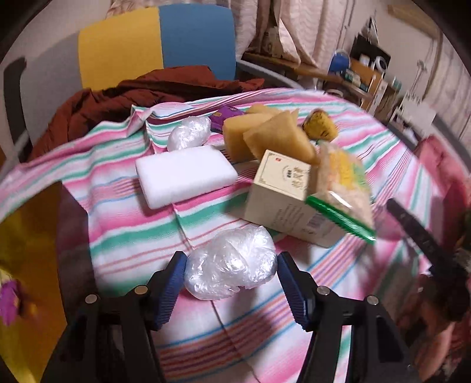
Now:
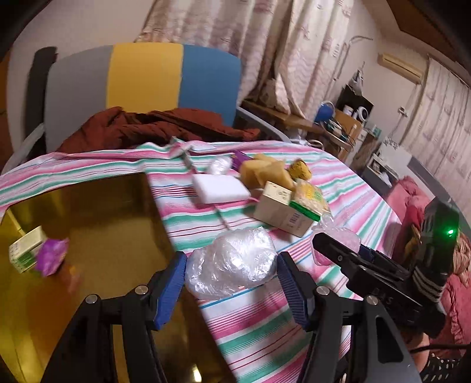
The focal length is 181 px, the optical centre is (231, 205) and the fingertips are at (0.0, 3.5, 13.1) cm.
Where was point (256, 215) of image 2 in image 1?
[248, 215]
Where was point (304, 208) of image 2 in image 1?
[337, 210]
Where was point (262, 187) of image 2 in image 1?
[258, 160]
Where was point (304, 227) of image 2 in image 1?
[335, 235]
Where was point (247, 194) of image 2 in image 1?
[232, 176]
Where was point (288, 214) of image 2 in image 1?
[304, 215]
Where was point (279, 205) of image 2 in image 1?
[287, 200]
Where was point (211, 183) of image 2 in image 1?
[162, 172]
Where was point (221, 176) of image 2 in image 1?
[188, 152]
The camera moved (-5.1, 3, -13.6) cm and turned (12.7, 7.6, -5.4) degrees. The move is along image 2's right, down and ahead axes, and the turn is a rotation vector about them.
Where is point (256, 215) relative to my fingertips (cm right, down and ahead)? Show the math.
In image 1: (248, 215)
Lens distortion: small
With the camera's turn undone = (248, 215) rotated by (-12.7, -7.6, 5.4) degrees = (221, 257)
Parallax in y = 257 - 215 = 42 px
Pixels from centre = 257 - 205 = 52 px
Depth = (focal length * move down - pixels from centre * move ahead) / parallax = (181 * 3 - 52 * (-13.6)) / 42 = (543 - (-707.2)) / 42 = 1250.2 / 42 = 29.8 cm
Right of the camera = (x - centre x) * depth / focal length = (256 - 231) * 29.8 / 181 = 4.1 cm
Down from the camera = (y - centre y) * depth / focal length = (215 - 205) * 29.8 / 181 = 1.6 cm
From the fingertips = (right, down, depth) - fingertips = (4.1, 1.6, 29.8) - (0.0, 3.5, 13.1) = (4.1, -1.9, 16.7) cm
Is that point where the fingertips would close? no
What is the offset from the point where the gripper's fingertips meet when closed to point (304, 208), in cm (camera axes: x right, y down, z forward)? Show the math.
In image 1: (337, 210)
Lens distortion: large, but it mostly cancels out here
With the camera's turn undone = (337, 210) rotated by (-12.7, -7.6, 5.4) degrees = (307, 258)
Parallax in y = 258 - 208 = 50 px
Pixels from centre = 258 - 205 = 53 px
Depth = (focal length * move down - pixels from centre * move ahead) / parallax = (181 * 3 - 53 * (-13.6)) / 50 = (543 - (-720.8)) / 50 = 1263.8 / 50 = 25.3 cm
Right of the camera: about 10.8 cm
Down from the camera: about 0.4 cm
From the fingertips = (right, down, depth) - fingertips = (10.8, 0.4, 25.3) - (0.0, 3.5, 13.1) = (10.8, -3.1, 12.2) cm
Is that point where the fingertips would close? no
